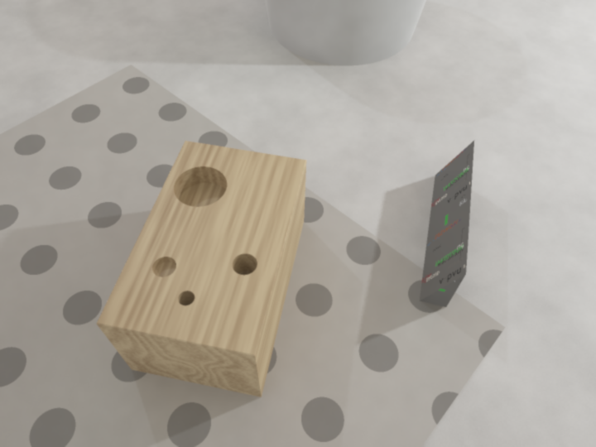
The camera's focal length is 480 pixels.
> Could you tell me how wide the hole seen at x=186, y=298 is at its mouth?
Roughly 0.4 inches
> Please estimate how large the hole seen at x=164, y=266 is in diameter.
Roughly 0.5 inches
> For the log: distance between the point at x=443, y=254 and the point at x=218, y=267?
Roughly 6.5 inches
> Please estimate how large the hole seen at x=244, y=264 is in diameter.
Roughly 0.6 inches
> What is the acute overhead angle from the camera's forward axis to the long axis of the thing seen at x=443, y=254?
Roughly 13 deg
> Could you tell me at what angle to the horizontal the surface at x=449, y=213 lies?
Roughly 68 deg
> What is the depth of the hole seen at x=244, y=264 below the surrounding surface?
Roughly 0.8 inches
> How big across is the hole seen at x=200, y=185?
Roughly 1.4 inches
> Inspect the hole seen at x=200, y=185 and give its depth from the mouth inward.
Roughly 0.7 inches
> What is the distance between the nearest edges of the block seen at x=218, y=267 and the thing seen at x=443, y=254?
Roughly 3.8 inches
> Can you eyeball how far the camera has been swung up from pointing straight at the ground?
Roughly 36 deg
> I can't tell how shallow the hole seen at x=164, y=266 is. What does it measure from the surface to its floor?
Roughly 0.2 inches
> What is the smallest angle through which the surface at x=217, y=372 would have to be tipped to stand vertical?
Roughly 0 deg
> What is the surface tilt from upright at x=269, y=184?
Roughly 90 deg
